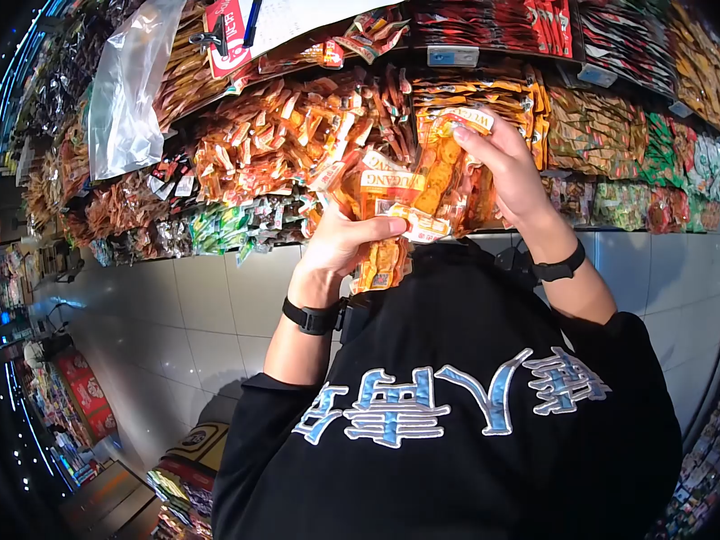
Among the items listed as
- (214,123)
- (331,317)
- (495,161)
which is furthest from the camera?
(214,123)

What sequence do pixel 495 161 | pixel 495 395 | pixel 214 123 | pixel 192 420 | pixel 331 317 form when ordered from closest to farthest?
pixel 495 395, pixel 495 161, pixel 331 317, pixel 214 123, pixel 192 420

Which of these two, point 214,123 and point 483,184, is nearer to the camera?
point 483,184

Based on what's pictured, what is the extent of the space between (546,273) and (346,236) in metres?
0.232

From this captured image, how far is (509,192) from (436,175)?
0.073 metres

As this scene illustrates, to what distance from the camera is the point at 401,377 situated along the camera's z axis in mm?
227

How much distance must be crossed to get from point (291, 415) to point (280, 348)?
0.093 m

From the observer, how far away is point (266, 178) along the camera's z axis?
611 mm

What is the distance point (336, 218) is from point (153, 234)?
1234 millimetres

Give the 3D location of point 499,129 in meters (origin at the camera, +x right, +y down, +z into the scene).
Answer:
(0.143, -0.144, 0.231)

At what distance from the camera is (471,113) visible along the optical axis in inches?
9.28

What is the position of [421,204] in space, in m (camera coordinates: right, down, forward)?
(0.056, -0.061, 0.246)

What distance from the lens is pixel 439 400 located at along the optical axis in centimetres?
19.4

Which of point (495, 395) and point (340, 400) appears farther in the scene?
point (340, 400)

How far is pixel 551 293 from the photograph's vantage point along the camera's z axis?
28.9 centimetres

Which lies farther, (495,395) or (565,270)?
(565,270)

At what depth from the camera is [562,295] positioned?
27.3 centimetres

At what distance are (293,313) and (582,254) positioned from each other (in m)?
0.355

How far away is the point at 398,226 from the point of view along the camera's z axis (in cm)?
25.2

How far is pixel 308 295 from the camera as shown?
1.042ft

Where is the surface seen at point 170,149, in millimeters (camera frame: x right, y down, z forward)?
(-547, -344, 602)

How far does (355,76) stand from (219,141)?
0.349 meters

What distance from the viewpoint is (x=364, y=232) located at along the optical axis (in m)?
0.250
